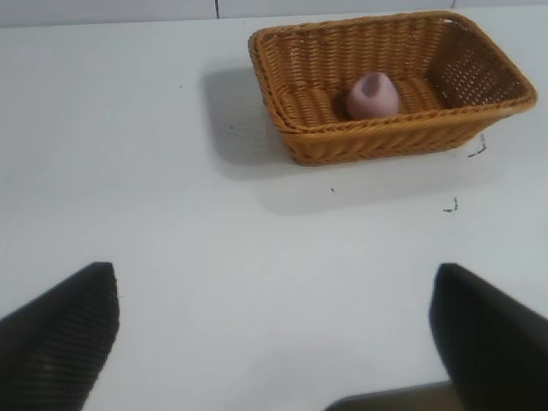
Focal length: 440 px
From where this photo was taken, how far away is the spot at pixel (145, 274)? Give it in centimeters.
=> 38.0 centimeters
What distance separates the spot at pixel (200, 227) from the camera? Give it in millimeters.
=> 410 millimeters
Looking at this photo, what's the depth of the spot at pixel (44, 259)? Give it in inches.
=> 15.1 inches
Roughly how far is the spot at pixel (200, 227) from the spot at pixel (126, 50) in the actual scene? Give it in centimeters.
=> 29.8 centimeters
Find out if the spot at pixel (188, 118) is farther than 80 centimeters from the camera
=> no
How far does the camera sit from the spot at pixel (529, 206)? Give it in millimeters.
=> 439 millimeters
